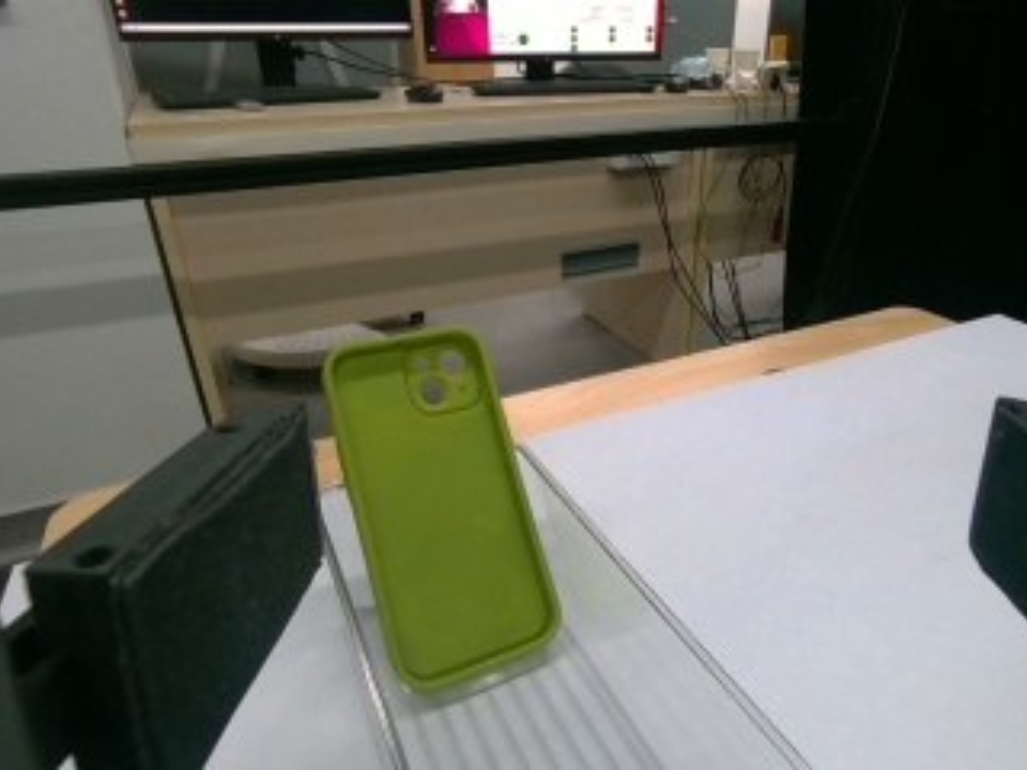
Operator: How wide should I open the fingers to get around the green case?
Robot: 0.076 m
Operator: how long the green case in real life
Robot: 0.154 m
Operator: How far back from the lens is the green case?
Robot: 0.310 m
